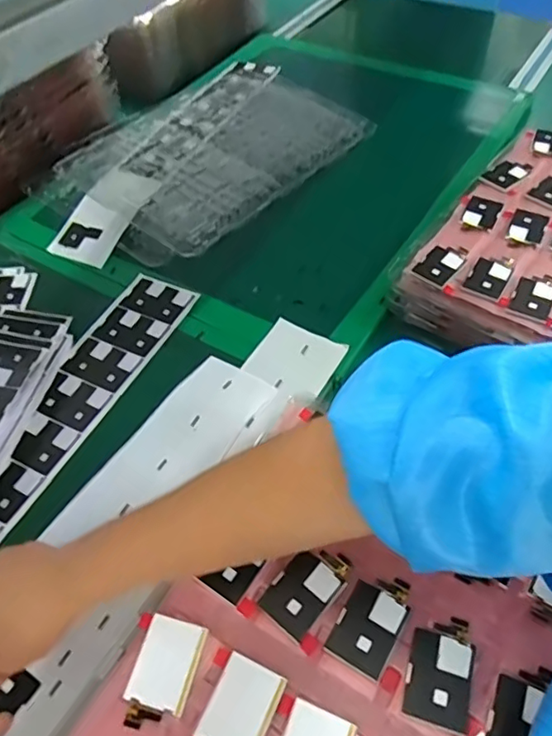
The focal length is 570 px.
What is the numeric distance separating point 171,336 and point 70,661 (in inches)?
11.75

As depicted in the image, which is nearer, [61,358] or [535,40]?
[61,358]

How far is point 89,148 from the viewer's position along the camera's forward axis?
735 millimetres

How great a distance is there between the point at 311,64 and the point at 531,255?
0.540 meters

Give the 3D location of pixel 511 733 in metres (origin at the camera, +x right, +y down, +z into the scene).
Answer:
(0.124, 0.193, 0.302)

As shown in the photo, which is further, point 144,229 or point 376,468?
point 144,229

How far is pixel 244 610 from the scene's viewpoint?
0.350 metres

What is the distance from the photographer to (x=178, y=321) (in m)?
0.586

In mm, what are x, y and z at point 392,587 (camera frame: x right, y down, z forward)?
(72, 135, 352)

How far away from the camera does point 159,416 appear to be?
1.653 ft

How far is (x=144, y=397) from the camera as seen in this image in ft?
1.725

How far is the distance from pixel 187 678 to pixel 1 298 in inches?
17.53

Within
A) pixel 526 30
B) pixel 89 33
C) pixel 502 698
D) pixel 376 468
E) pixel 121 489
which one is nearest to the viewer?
pixel 89 33

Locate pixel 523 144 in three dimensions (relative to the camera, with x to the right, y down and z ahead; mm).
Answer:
(290, -262, 668)

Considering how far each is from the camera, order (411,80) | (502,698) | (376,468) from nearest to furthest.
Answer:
1. (376,468)
2. (502,698)
3. (411,80)

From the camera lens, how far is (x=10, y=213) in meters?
0.695

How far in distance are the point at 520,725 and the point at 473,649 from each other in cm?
4.1

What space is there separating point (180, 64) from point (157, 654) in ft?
2.677

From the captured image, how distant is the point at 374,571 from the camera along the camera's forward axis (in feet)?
1.172

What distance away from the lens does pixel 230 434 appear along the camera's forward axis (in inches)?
19.79

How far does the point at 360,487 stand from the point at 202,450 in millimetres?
243

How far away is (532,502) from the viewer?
0.226 metres

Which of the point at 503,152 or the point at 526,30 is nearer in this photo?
the point at 503,152
